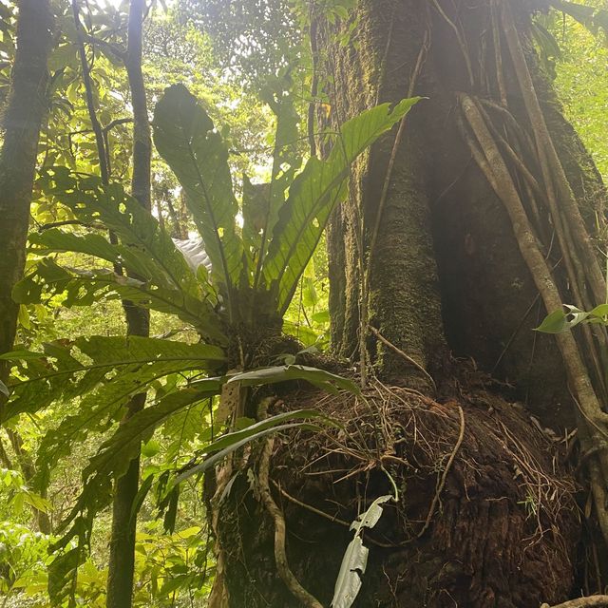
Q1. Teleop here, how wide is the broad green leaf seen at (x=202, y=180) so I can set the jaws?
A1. About 0.18 m, judging by the image.

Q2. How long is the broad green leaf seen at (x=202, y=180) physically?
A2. close to 0.80 m

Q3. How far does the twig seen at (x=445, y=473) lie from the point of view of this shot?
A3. 1.95 m, roughly.

